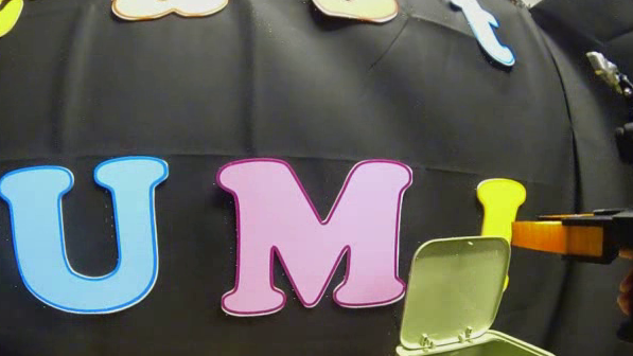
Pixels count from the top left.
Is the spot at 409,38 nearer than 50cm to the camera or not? No
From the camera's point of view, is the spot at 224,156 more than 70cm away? No
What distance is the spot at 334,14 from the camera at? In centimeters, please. About 66.2cm
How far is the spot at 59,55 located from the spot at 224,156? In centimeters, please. About 42.3cm
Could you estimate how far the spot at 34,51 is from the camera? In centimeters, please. About 48.2cm
